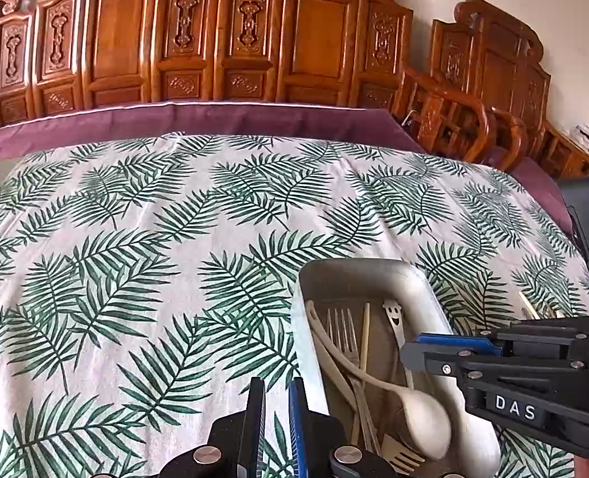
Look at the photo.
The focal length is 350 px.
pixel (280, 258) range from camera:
0.37 meters
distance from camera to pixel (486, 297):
0.38 meters
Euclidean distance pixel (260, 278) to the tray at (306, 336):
0.11 meters
